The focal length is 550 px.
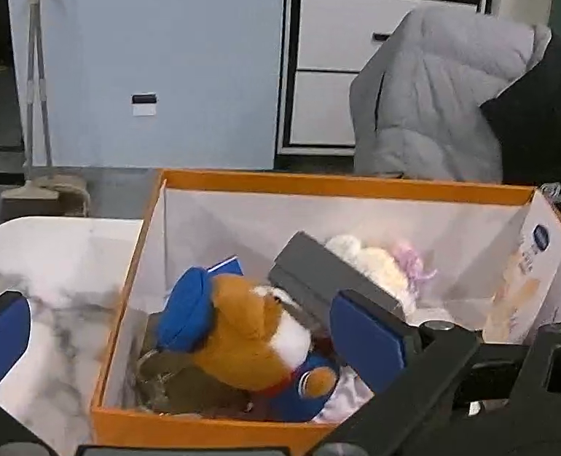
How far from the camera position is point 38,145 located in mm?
1741

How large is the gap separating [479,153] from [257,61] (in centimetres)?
107.2

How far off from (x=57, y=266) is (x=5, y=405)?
157 millimetres

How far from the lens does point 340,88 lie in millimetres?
1930

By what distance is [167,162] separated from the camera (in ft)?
6.41

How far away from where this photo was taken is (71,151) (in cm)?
186.2

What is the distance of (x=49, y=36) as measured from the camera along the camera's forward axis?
5.268ft

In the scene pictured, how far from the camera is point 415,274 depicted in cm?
39.8

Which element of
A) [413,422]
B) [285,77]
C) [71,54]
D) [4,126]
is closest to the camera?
[413,422]

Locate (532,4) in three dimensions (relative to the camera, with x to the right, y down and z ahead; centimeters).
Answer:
(93.7, -75.5, 169.1)

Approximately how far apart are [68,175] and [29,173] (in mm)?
155

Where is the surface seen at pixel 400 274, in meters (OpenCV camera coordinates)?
(0.087, 0.035, 0.389)

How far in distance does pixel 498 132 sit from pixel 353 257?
594mm

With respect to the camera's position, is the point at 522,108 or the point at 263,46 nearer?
the point at 522,108

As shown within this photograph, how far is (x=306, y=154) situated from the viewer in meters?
2.06

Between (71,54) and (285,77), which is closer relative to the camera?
(71,54)

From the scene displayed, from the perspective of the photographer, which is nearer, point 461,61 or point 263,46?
point 461,61

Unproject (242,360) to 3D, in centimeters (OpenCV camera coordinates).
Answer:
(-1.7, 6.4, 25.9)

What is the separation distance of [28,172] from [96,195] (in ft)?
0.85

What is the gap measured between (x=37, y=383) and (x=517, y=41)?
2.864 ft

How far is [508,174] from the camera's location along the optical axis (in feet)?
2.88

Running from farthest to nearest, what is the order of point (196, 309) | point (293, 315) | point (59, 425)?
1. point (59, 425)
2. point (293, 315)
3. point (196, 309)

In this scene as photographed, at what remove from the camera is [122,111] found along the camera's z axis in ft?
5.92
